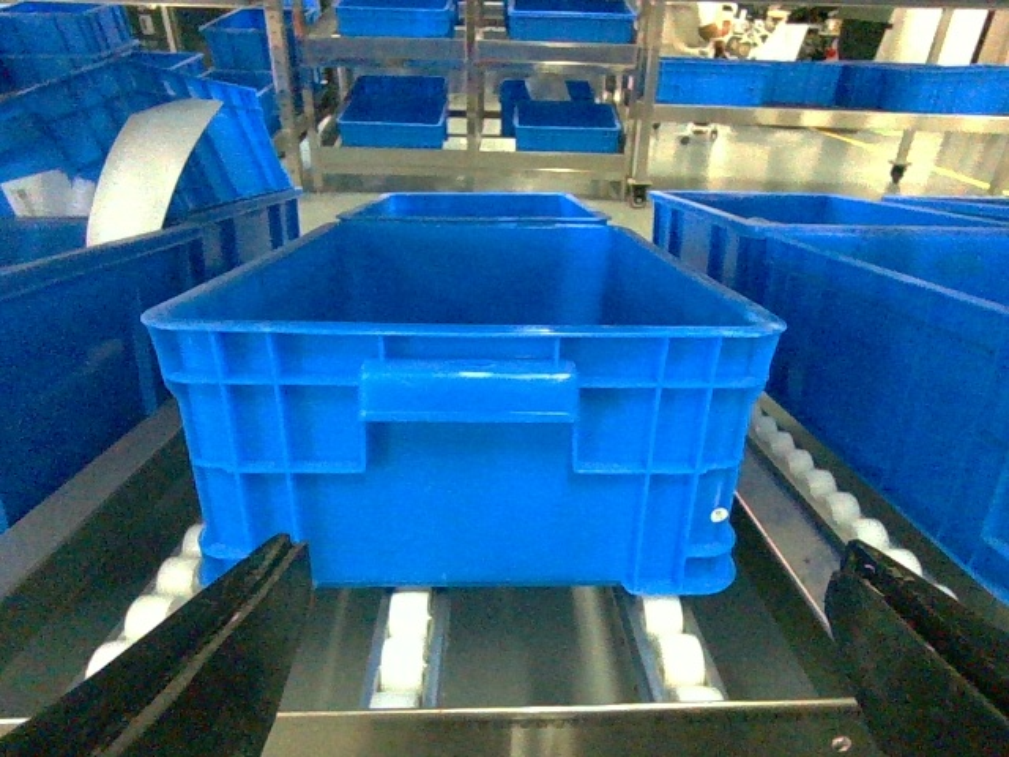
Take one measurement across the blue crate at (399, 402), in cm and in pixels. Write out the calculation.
Real size ≈ 28.8 cm
Endpoints: (176, 397), (748, 412)
Size in pixels = √((748 - 176)² + (412 - 397)²) = 572 px
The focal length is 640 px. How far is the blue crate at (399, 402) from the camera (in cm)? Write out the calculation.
Depth = focal length × real size / size in pixels = 640 × 28.8 / 572 = 32.2 cm
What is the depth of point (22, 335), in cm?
41.3
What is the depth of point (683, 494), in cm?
34.2
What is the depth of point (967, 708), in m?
0.073
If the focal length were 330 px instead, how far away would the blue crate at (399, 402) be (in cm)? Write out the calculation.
Depth = focal length × real size / size in pixels = 330 × 28.8 / 572 = 16.6 cm
